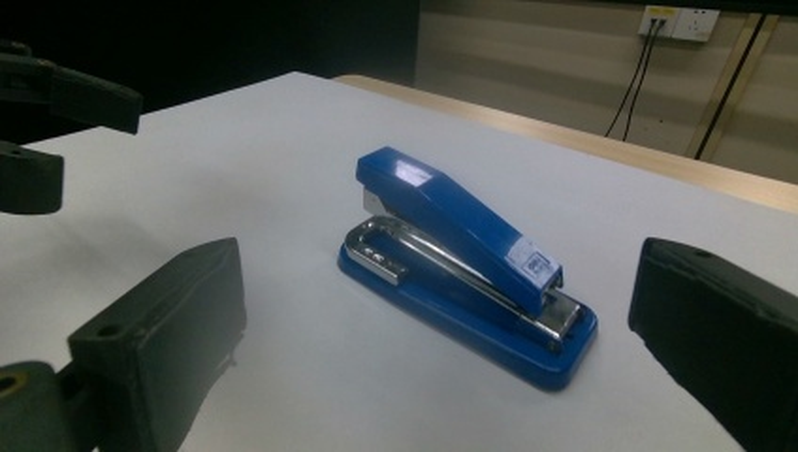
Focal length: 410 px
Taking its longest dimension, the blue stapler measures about 5.0in.
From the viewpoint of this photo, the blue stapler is 7.9in away.
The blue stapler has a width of 2.3in.
